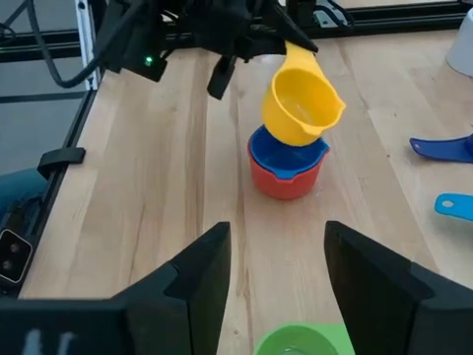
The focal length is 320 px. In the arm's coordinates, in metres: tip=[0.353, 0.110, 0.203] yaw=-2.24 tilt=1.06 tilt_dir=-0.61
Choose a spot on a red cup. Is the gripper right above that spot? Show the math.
Red cup: at (286, 181)
Spot straight below the gripper: below the picture
Gap right in the picture ≈ 0.015 m
Gap up in the picture ≈ 0.156 m
Picture right, in the arm's axes = (cos(yaw), sin(yaw)) = (cos(-2.24), sin(-2.24)) = (-0.620, -0.784)
Picture up, in the arm's axes = (-sin(yaw), cos(yaw)) = (0.784, -0.620)
Move = gap right · picture right + gap up · picture up = 0.015 · (-0.620, -0.784) + 0.156 · (0.784, -0.620) = (0.113, -0.108) m
Target = tip + move = (0.353, 0.110) + (0.113, -0.108) = (0.466, 0.002) m
Distance to move = √(0.113² + (-0.108)²) = 0.156 m
Lined up (within 0.02 m)? 0.156 ≥ 0.02, so no
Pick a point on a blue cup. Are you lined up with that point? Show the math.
Blue cup: at (289, 153)
Spot straight below the gripper: below the picture
Gap right in the picture ≈ 0.019 m
Gap up in the picture ≈ 0.184 m
Picture right, in the arm's axes = (cos(yaw), sin(yaw)) = (cos(-2.24), sin(-2.24)) = (-0.620, -0.784)
Picture up, in the arm's axes = (-sin(yaw), cos(yaw)) = (0.784, -0.620)
Move = gap right · picture right + gap up · picture up = 0.019 · (-0.620, -0.784) + 0.184 · (0.784, -0.620) = (0.132, -0.129) m
Target = tip + move = (0.353, 0.110) + (0.132, -0.129) = (0.485, -0.019) m
Distance to move = √(0.132² + (-0.129)²) = 0.185 m
Lined up (within 0.02 m)? 0.185 ≥ 0.02, so no
